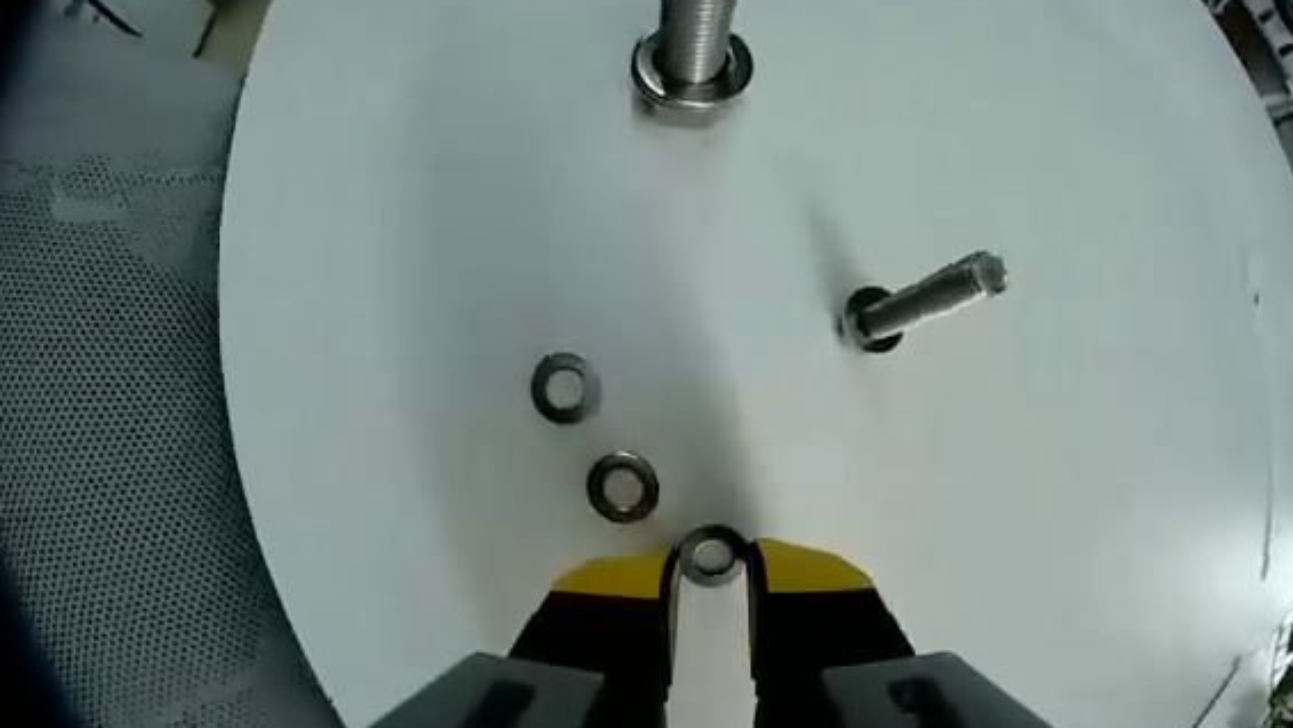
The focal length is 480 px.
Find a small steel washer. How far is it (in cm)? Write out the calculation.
Location: (621, 461)
Opposite edges: (586, 487), (657, 487)
Size in the image = 657 - 586 = 71 px
Physical size ≈ 1.9 cm
Distance = focal length × physical size / size in the image = 480 × 1.9 / 71 = 12.8 cm
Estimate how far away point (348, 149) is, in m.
0.135
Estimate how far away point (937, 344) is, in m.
0.138
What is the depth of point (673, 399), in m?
0.130
